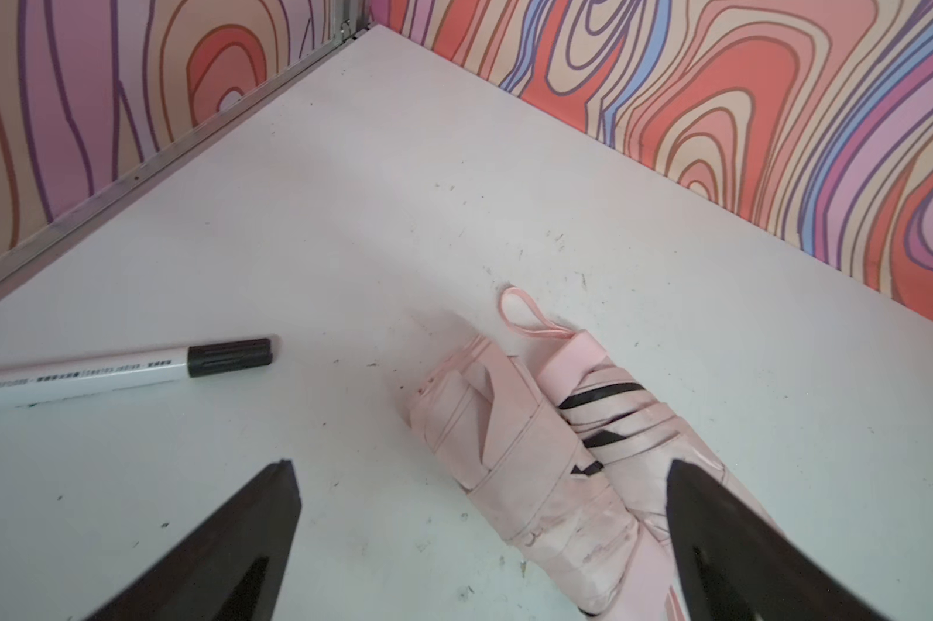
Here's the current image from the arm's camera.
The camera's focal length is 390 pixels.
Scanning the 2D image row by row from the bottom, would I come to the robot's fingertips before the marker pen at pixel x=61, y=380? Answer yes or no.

Yes

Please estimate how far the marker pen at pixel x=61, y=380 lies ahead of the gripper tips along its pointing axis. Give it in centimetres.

Approximately 7.9 cm

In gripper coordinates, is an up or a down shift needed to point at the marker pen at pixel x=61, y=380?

Down

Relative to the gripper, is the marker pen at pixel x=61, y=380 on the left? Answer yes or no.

Yes

